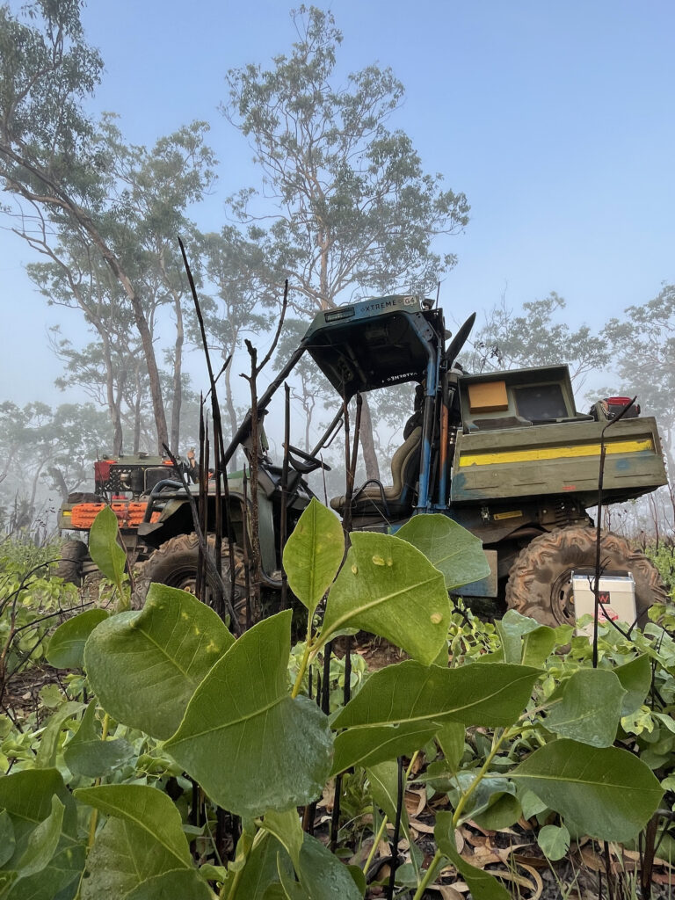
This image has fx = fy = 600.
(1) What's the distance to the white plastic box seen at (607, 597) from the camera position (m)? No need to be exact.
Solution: 2.2
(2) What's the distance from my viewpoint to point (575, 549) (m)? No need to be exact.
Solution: 2.8
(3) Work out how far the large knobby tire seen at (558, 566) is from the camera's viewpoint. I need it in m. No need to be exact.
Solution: 2.8
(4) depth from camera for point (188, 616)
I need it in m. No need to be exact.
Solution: 0.6
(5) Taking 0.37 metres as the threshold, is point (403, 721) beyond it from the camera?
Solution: Yes
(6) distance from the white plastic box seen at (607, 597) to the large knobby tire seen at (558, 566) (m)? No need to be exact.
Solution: 0.7
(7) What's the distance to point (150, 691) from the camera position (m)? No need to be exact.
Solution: 0.6
